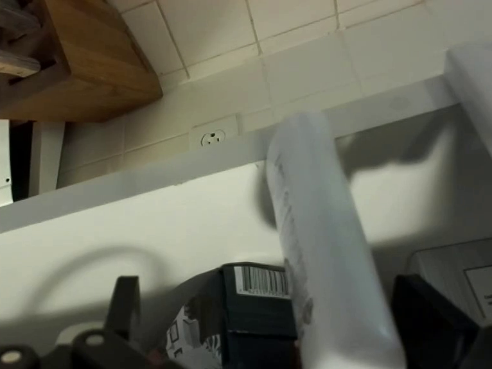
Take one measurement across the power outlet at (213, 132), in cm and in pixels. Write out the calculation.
Real size ≈ 7.0 cm
Edge pixels: (189, 140), (238, 125)
Size in pixels = √((238 - 189)² + (140 - 125)²) = 51 px
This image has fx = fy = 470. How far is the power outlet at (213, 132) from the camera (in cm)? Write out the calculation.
Distance = focal length · real size / size in pixels = 470 · 7.0 / 51 = 64.5 cm
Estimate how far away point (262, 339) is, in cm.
24.1
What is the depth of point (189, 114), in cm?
68.9
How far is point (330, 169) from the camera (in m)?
0.16
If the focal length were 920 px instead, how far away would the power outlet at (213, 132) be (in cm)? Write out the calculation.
Distance = focal length · real size / size in pixels = 920 · 7.0 / 51 = 126.3 cm
